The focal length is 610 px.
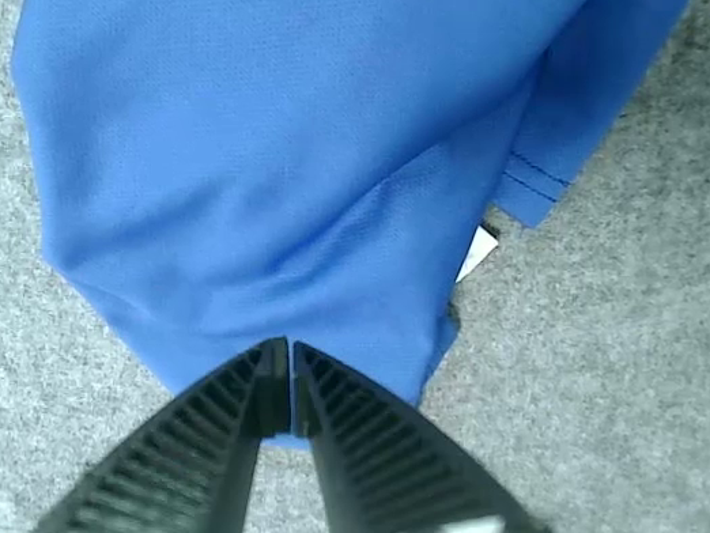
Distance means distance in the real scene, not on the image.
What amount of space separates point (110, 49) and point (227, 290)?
90 millimetres

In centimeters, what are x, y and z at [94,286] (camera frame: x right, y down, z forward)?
(-9.5, 0.7, 21.9)

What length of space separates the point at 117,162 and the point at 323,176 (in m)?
0.065

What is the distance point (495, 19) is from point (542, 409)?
0.146 metres

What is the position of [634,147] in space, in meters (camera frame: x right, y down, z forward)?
(0.096, -0.041, 0.217)

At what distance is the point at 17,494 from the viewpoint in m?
0.295

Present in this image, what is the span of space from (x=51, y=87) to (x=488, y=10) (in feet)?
0.421

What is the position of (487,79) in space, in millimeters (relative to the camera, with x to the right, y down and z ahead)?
(39, -54, 180)

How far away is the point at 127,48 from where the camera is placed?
17.6 cm

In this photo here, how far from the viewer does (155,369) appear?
24.5cm

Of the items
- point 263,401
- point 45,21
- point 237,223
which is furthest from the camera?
point 237,223

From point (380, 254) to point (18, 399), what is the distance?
0.194 metres

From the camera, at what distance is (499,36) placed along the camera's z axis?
174mm

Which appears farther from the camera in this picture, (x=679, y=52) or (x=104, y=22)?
(x=679, y=52)

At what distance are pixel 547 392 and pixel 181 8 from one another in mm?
186

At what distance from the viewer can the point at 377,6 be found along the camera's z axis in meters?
0.171

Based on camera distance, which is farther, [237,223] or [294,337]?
[294,337]

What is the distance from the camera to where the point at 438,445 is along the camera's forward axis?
0.097 metres

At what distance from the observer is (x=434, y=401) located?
249 millimetres

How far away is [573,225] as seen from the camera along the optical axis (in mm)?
226

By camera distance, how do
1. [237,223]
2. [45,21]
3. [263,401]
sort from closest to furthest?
1. [263,401]
2. [45,21]
3. [237,223]

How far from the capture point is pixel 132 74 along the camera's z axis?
179mm

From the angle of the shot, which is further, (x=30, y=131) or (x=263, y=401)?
(x=30, y=131)
